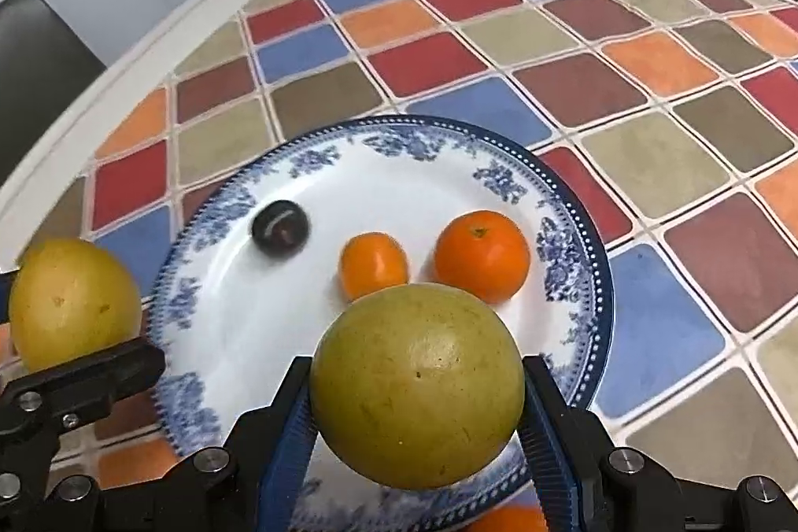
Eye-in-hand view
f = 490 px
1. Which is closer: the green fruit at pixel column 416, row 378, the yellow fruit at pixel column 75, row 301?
Closer: the green fruit
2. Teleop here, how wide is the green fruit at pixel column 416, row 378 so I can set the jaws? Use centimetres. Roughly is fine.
Something like 5 cm.
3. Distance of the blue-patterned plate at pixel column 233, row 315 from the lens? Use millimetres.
Approximately 220 mm.
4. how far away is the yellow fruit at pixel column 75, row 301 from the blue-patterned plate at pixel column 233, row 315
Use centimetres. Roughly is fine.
Around 11 cm, point to point.
